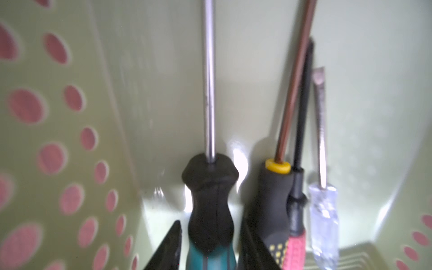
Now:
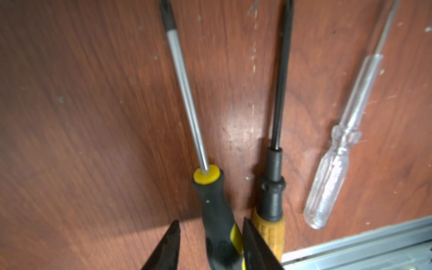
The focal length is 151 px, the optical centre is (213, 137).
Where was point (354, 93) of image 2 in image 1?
out of view
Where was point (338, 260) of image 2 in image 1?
out of view
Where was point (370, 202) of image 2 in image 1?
out of view
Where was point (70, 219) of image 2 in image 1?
out of view
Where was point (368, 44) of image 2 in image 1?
out of view
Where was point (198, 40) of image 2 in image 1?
out of view
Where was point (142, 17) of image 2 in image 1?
out of view
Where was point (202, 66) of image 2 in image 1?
out of view
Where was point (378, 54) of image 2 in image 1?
out of view
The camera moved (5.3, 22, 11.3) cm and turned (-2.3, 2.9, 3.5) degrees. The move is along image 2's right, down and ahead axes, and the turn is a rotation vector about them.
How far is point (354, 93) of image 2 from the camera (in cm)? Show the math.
Same point in image 1: out of view, so can't triangulate
Depth ≈ 8.9 cm
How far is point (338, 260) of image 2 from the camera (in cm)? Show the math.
Same point in image 1: out of view, so can't triangulate
Depth ≈ 16.1 cm
